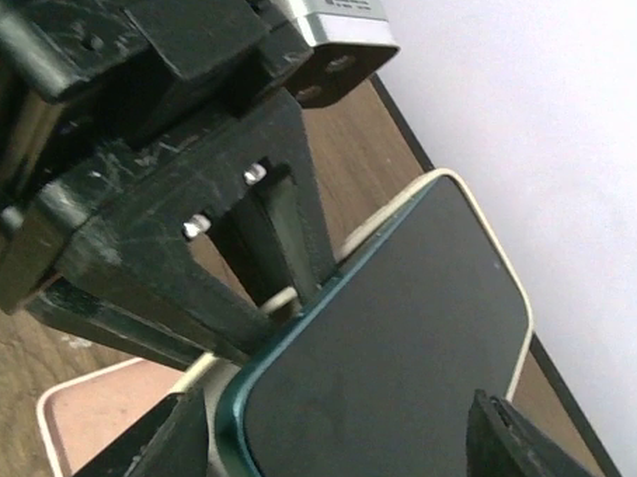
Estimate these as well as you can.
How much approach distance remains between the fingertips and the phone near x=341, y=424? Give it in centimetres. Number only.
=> 1.7
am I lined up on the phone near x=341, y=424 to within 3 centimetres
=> yes
